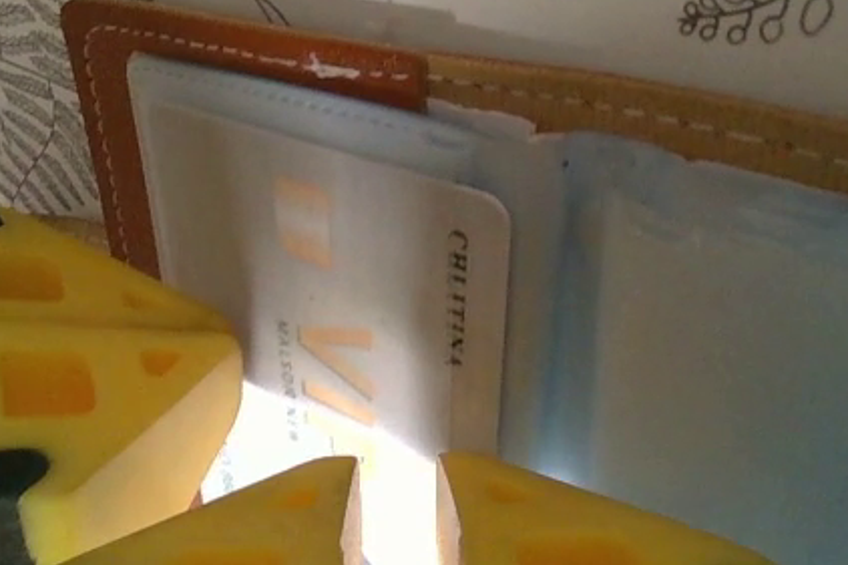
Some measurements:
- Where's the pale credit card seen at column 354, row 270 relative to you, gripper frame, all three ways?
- 0.5 centimetres to the left / 2.4 centimetres up / 1.1 centimetres forward
